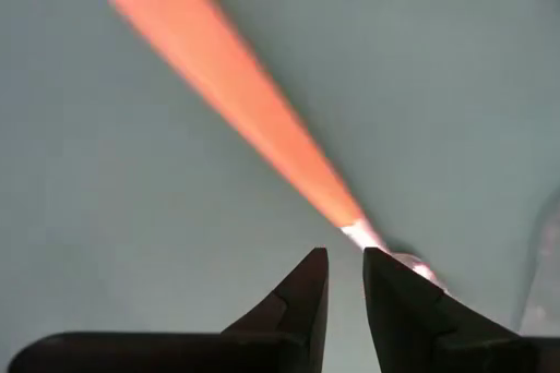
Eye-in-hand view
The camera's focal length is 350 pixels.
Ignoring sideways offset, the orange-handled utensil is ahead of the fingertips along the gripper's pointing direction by 2 cm.
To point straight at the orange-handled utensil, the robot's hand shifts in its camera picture up.
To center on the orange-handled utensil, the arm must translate left.
